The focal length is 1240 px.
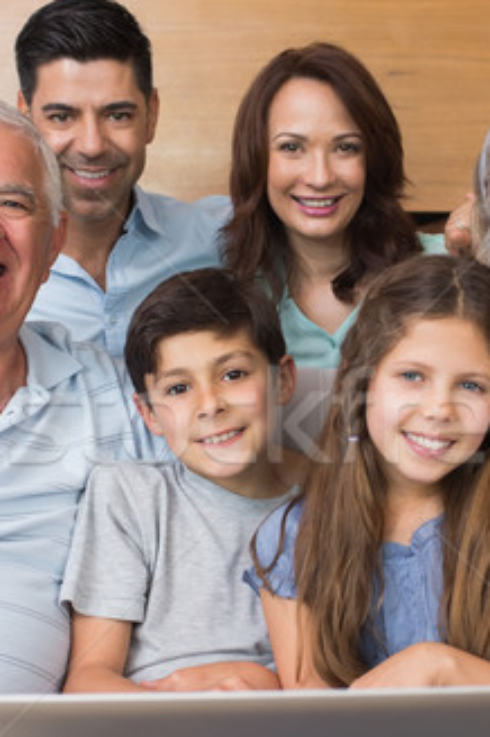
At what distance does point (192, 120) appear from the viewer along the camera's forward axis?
2.91m

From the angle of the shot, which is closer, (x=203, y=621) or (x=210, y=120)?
(x=203, y=621)

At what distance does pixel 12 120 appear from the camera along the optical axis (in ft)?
5.76

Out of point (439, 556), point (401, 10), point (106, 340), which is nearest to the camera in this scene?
point (439, 556)

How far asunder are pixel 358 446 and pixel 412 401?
101mm

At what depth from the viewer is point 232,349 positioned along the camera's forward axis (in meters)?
1.67

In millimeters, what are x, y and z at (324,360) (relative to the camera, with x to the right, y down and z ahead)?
(136, -13, 2111)

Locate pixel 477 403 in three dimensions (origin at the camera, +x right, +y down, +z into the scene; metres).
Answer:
(0.28, 0.04, 1.47)

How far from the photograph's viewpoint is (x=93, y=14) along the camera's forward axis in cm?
229

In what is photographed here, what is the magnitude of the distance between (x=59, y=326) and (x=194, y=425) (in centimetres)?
36

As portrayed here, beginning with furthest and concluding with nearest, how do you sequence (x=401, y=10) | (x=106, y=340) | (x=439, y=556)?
(x=401, y=10) → (x=106, y=340) → (x=439, y=556)

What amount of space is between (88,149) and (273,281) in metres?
0.40

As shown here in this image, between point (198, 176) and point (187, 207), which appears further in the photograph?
point (198, 176)

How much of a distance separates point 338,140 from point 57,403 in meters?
0.78

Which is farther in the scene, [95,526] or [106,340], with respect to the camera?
[106,340]

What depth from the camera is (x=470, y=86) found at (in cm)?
290

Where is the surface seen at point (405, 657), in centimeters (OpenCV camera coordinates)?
(16, 29, 125)

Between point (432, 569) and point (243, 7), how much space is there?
1815mm

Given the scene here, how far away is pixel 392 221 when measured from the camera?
7.40 feet

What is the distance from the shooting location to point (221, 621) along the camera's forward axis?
155 centimetres

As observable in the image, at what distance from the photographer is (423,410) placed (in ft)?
4.80

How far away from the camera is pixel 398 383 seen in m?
1.49

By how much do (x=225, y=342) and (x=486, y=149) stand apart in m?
0.43
